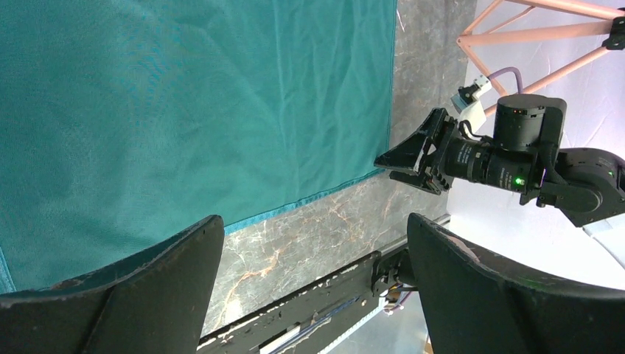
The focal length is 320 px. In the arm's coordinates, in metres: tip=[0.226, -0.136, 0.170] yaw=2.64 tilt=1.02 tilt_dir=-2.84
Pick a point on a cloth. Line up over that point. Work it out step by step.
Cloth: pixel (194, 108)
Spot straight below the gripper: (162, 172)
Gap right in the picture ≈ 0.031 m
Gap up in the picture ≈ 0.050 m
Picture right, in the arm's axes = (cos(yaw), sin(yaw)) = (cos(2.64), sin(2.64)) = (-0.877, 0.481)
Picture up, in the arm's axes = (-sin(yaw), cos(yaw)) = (-0.481, -0.877)
Move = gap right × picture right + gap up × picture up = 0.031 × (-0.877, 0.481) + 0.050 × (-0.481, -0.877) = (-0.051, -0.029) m
Goal = tip + move = (0.226, -0.136) + (-0.051, -0.029) = (0.175, -0.165) m
Distance to move = √((-0.051)² + (-0.029)²) = 0.059 m
Lined up before moving (within 0.02 m)? 0.059 ≥ 0.02, so no
